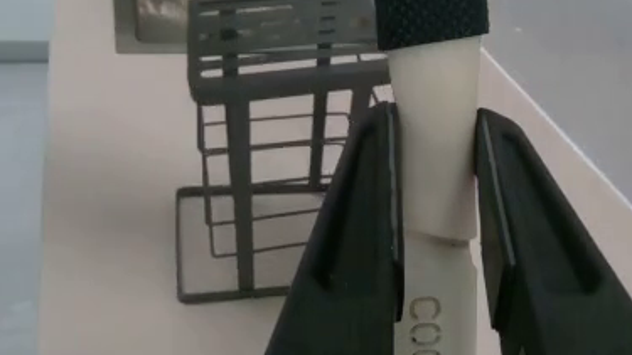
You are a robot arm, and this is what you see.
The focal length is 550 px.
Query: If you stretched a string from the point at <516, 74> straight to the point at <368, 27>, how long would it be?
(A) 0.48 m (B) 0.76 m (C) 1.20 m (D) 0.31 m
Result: (A)
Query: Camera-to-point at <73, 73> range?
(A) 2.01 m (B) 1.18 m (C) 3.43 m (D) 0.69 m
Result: (D)
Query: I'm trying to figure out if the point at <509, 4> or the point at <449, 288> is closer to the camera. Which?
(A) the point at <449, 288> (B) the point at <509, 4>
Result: (A)
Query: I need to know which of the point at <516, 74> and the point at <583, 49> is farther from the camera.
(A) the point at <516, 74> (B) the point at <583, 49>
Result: (A)
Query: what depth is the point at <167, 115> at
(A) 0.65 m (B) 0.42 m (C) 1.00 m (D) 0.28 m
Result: (A)
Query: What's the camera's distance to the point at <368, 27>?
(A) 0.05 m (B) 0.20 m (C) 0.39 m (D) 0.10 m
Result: (C)
